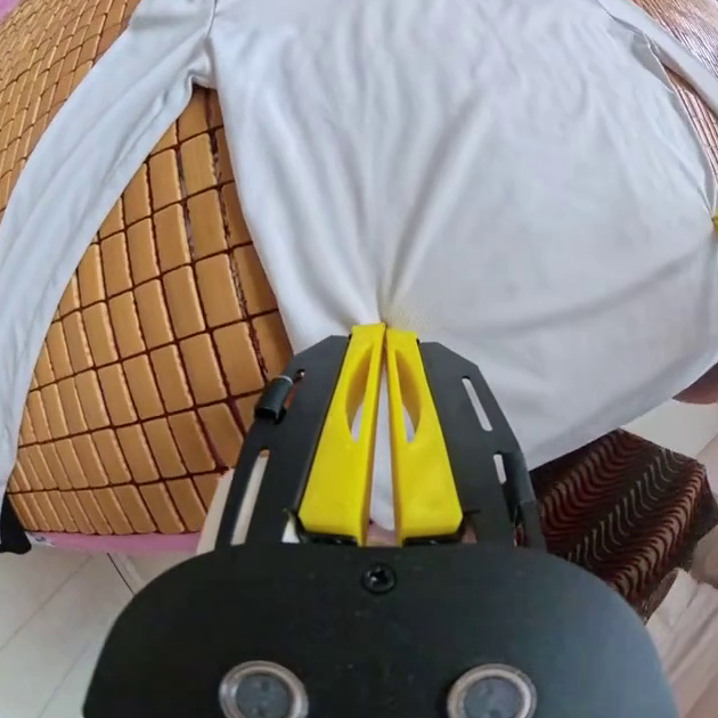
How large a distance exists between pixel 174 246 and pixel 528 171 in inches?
10.98

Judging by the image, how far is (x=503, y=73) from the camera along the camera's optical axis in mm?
195

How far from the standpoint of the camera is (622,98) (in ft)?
0.654

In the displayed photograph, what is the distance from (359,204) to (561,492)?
0.560 m

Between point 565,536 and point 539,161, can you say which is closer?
point 539,161

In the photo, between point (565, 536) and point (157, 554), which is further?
point (565, 536)

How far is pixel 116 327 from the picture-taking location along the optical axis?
0.211 metres

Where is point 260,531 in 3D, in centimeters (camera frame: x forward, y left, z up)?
(6.2, 2.1, -3.7)

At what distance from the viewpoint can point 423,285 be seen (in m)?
0.212

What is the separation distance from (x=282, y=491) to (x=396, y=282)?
0.553 ft

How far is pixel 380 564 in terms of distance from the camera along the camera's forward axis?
52mm

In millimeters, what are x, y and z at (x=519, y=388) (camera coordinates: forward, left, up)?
(223, -120, -24)

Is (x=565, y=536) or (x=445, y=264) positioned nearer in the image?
(x=445, y=264)

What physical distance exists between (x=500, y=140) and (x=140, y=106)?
0.992 feet

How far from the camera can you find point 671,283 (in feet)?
0.726

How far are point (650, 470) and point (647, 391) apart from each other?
25.3cm

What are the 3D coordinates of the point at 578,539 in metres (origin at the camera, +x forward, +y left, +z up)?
(0.380, -0.327, -0.290)

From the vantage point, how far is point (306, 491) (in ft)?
0.229

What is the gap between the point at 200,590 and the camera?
0.155ft

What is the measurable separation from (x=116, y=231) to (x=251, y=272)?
0.128 m

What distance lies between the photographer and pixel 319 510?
0.218 feet
